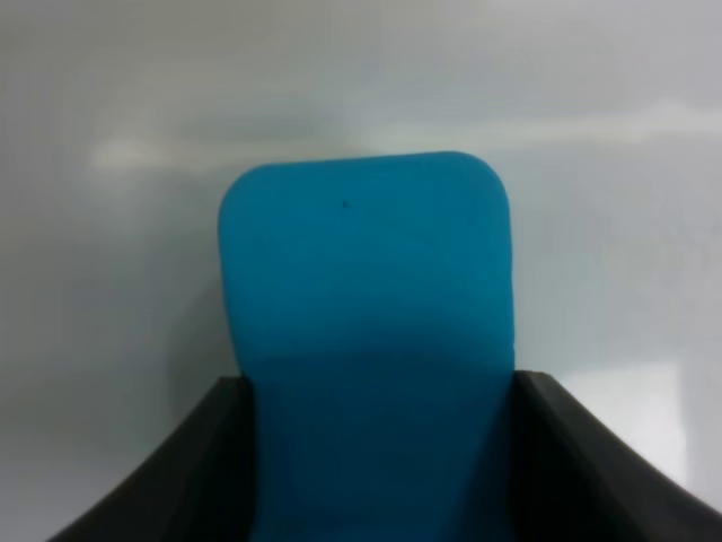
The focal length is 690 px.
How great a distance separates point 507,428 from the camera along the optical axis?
11.7 cm

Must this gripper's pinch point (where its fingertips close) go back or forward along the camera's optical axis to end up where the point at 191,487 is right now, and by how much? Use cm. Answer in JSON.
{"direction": "back", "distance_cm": 3.7}

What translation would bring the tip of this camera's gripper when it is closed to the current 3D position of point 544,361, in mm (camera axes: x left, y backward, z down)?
(-51, -84, -3)

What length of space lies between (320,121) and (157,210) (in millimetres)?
53

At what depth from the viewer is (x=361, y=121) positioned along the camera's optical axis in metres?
0.20

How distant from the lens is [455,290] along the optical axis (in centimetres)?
11.8

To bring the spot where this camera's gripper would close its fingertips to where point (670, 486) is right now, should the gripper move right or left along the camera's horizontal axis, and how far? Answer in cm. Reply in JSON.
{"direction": "right", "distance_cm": 3.6}

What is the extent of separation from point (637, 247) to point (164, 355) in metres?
0.14

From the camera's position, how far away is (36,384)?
0.628 feet

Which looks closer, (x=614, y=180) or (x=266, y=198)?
(x=266, y=198)

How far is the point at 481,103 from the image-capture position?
20.5 centimetres

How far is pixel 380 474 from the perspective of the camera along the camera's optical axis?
0.391 feet

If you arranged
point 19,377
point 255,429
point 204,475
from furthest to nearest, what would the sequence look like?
1. point 19,377
2. point 255,429
3. point 204,475

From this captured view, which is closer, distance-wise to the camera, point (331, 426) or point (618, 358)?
point (331, 426)

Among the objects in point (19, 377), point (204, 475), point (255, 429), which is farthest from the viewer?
point (19, 377)

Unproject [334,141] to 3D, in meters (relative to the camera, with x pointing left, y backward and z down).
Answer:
(0.008, -0.201, -0.038)

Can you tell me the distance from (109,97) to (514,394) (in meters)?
0.14

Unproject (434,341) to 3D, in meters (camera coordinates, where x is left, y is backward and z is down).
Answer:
(-0.012, -0.118, 0.012)

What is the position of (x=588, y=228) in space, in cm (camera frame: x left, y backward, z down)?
(-6.7, -20.6, -1.3)

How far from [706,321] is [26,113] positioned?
0.676 feet

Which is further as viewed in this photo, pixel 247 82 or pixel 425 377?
pixel 247 82

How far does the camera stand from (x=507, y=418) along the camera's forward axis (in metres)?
0.12

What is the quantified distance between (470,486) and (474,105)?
122 mm

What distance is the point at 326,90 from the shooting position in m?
0.20

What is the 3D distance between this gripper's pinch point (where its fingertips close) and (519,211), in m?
0.11

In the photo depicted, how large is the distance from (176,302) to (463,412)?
0.10 m

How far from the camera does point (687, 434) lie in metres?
0.21
